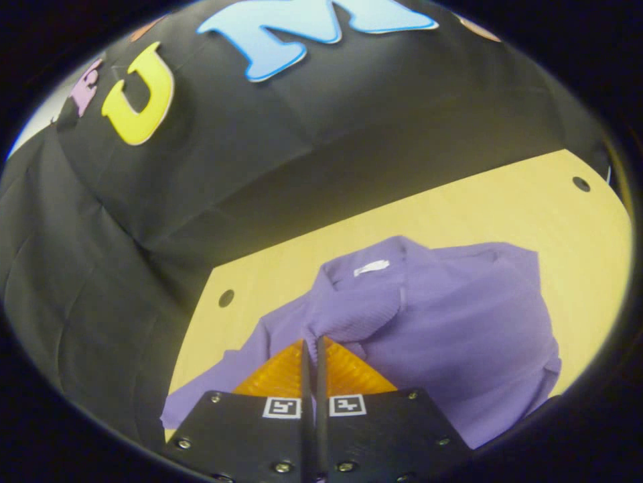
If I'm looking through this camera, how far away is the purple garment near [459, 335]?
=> It's about 0.17m away.
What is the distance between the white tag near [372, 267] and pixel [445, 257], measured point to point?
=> The distance is about 0.12m.
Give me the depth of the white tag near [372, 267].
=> 0.33m, roughly.
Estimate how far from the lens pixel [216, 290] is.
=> 0.54m, roughly.
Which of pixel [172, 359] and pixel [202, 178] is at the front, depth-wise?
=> It's pixel [202, 178].
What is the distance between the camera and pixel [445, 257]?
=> Depth: 0.27m.
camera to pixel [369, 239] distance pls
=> It's about 0.40m away.
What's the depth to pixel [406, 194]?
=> Approximately 0.43m.
